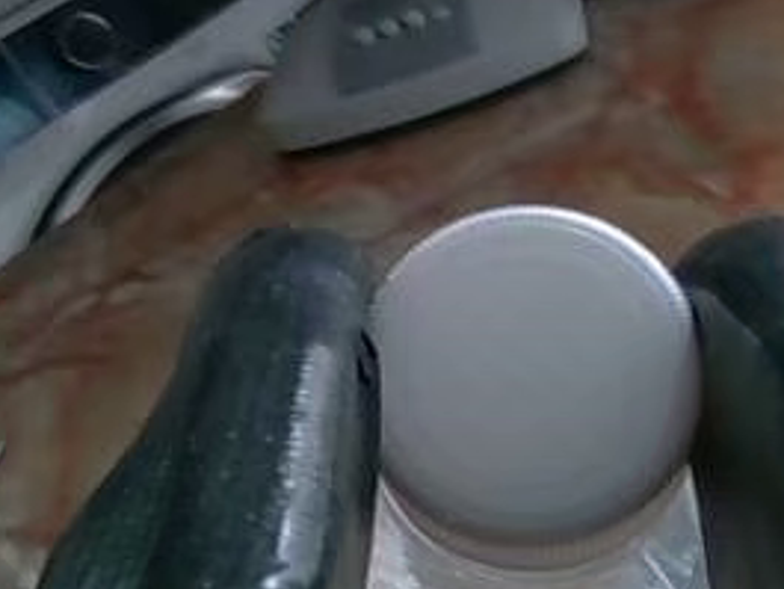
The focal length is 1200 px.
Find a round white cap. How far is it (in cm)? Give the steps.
Position in the image: (534, 332)
Endpoints: (525, 207), (550, 546)
Span in pixels = sqrt((550 - 525)^2 + (546 - 207)^2) = 340 px
Actual span ≈ 2.7 cm
Depth = focal length * actual span / span in pixels = 1200 * 2.7 / 340 = 9.5 cm
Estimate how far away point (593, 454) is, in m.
0.092
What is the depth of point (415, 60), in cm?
77.7
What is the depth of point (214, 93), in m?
1.093
